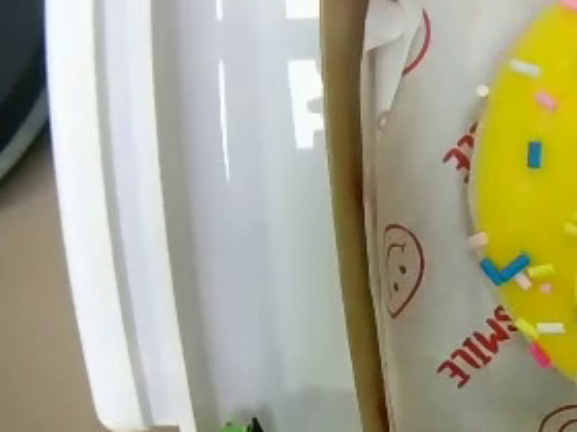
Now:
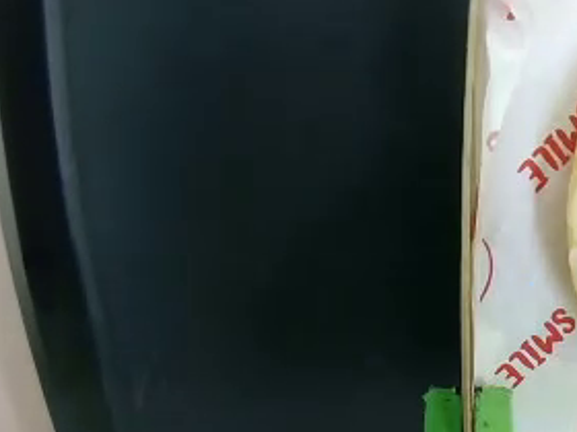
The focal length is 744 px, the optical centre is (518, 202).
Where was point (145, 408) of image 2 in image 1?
out of view
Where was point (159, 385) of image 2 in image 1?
out of view
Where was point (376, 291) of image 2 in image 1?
out of view
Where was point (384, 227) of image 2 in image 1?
out of view
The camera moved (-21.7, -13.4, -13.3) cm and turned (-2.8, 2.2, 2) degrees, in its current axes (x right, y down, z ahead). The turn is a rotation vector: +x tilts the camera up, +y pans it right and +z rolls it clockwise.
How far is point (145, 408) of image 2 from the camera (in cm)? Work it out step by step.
Same point in image 1: out of view, so can't triangulate
Depth by eye ≈ 18.0 cm
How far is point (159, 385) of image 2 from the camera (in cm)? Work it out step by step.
Same point in image 1: out of view, so can't triangulate
Depth by eye ≈ 18.0 cm
